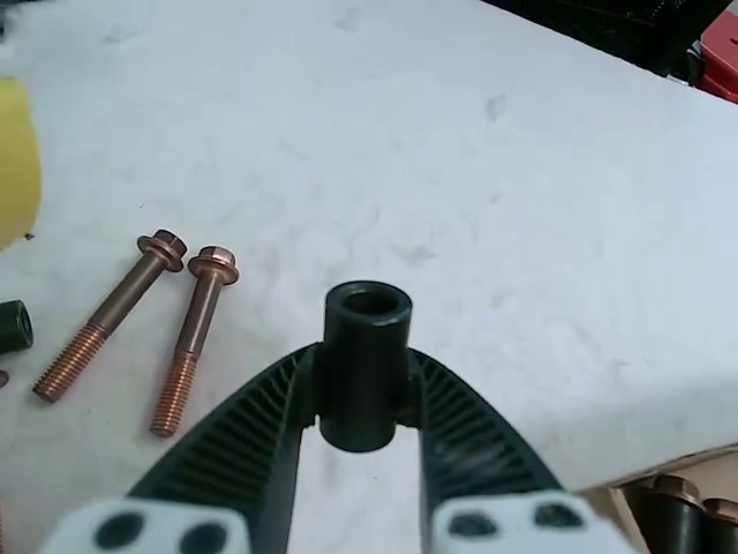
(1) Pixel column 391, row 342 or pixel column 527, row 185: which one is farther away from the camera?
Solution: Pixel column 527, row 185
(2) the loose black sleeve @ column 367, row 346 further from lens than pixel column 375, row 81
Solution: Nope
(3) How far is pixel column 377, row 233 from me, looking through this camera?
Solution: ~0.250 m
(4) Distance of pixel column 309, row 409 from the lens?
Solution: ~0.119 m
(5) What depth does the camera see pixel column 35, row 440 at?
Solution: ~0.171 m
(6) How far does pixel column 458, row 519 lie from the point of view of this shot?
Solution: ~0.075 m
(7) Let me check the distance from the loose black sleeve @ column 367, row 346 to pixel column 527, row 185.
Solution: ~0.208 m
